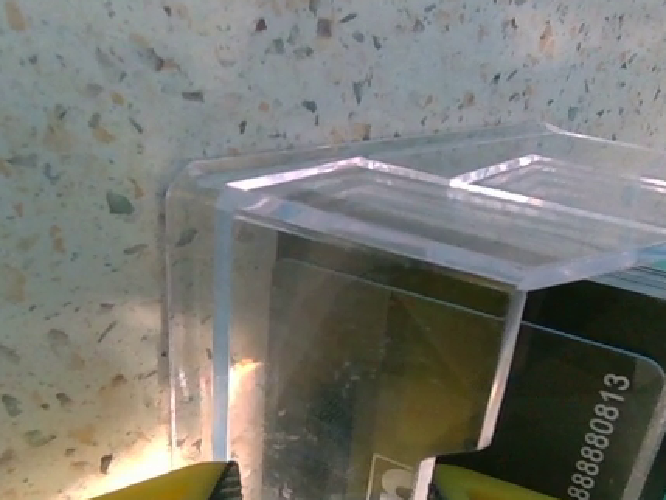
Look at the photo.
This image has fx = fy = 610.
Q: From where this photo was taken, how far away is point (539, 480) in centimetres?
A: Approx. 8.1 cm.
Q: From where this photo was taken, how far away is point (601, 486) in centimetres?
A: Approx. 7.8 cm.
Q: From where this photo was taken, how far away is point (213, 396) in centimetres?
A: Approx. 10.3 cm.
